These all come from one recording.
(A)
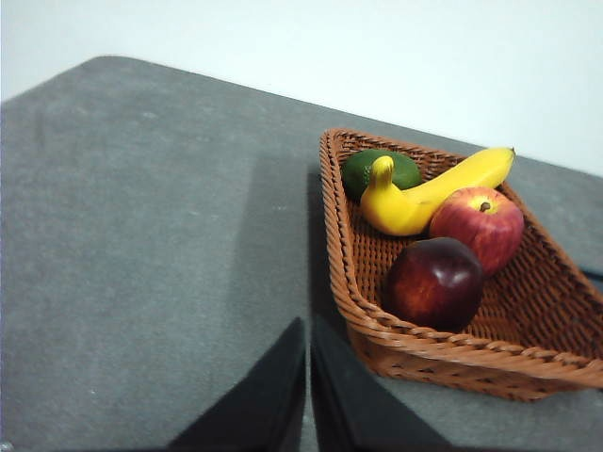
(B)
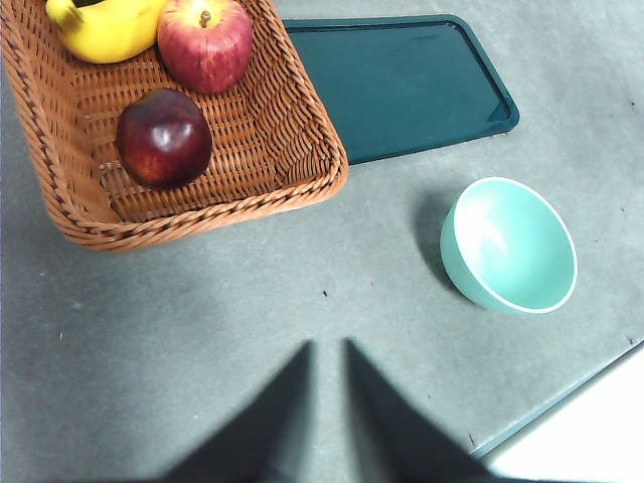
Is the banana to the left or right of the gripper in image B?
left
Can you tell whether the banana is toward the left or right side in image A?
right
